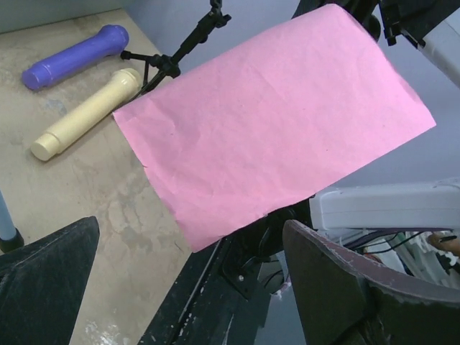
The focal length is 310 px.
**Question:** Pushing the purple microphone located at (56, 67) leftward: does that bring it nearer the image centre?
[1] no
[2] yes
**Answer:** [1]

**Question:** If a marble started at the purple microphone located at (56, 67) and rolled straight toward the left edge of the photo, would it cross the photo's centre line?
[1] yes
[2] no
**Answer:** [2]

